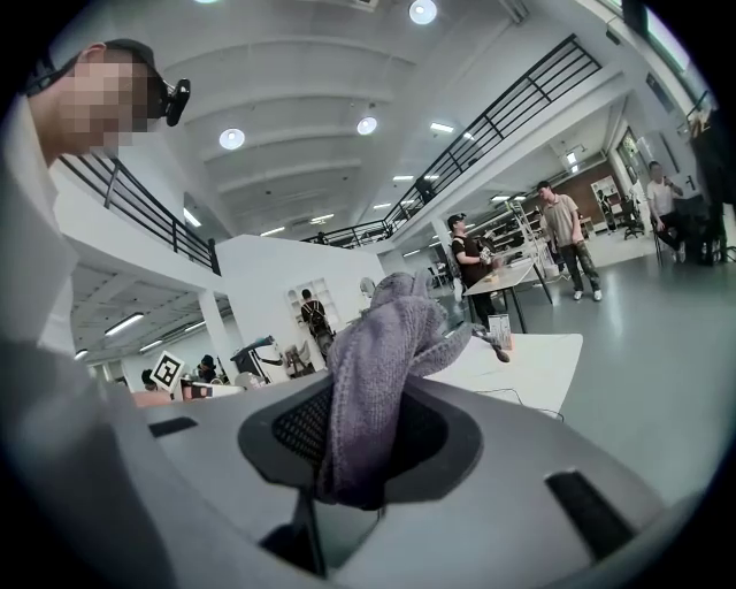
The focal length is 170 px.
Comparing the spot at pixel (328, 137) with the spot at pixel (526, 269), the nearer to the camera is the spot at pixel (526, 269).
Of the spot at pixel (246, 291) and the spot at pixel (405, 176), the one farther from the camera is the spot at pixel (405, 176).
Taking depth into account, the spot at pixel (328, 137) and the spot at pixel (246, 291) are 5.16 m apart.
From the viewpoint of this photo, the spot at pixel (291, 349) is 3.45 m away.
